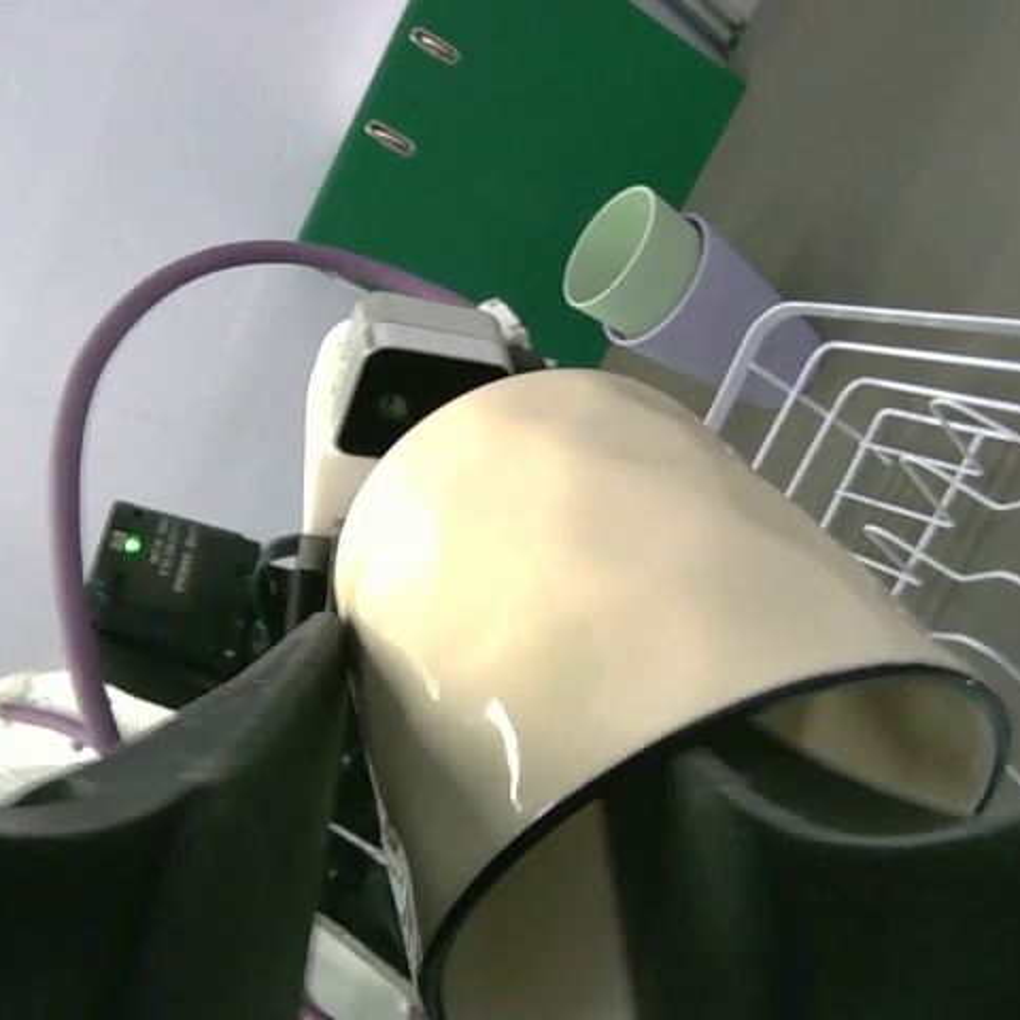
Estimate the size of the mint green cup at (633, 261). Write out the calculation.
True size ≈ 7.3 cm
Edges: (599, 320), (668, 205)
Size in pixels = √((668 − 599)² + (320 − 205)²) = 134 px
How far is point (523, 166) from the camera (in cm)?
70.3
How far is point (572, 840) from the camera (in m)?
0.13
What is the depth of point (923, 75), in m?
0.56
